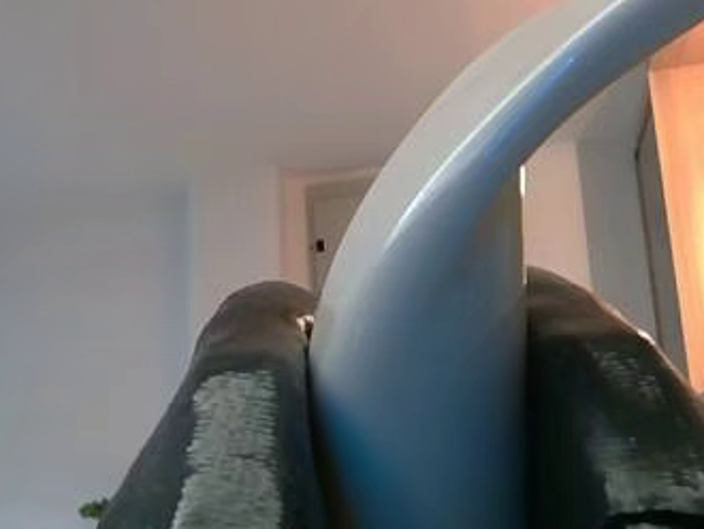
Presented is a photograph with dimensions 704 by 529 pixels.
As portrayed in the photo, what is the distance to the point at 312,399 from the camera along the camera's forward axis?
0.074 m

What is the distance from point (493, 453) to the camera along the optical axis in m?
0.072

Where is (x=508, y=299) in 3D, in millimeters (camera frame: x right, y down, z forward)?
(13, 3, 70)

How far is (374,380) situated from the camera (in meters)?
0.069

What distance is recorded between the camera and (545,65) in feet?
0.214

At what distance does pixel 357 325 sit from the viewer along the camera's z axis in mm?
69

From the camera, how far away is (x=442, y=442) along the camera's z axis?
0.070 metres

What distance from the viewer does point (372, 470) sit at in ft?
0.232

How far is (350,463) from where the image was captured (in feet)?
0.233

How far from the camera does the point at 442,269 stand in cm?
6.7
